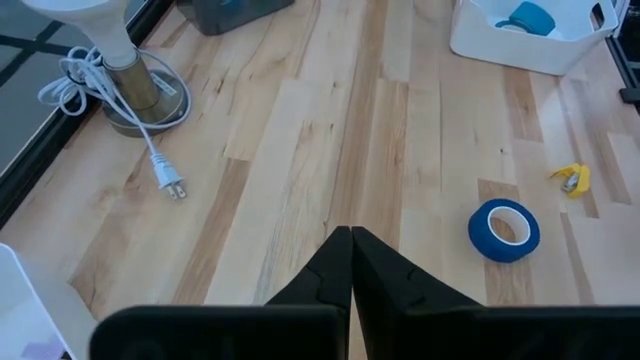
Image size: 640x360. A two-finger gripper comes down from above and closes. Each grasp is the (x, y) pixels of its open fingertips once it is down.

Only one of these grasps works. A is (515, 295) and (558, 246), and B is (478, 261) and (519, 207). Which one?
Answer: B

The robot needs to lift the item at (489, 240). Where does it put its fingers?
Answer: [[470, 202], [531, 265]]

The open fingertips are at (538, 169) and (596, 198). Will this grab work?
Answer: Yes

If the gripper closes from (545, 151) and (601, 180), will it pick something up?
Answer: No

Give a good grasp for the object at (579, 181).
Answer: [[551, 162], [592, 198]]

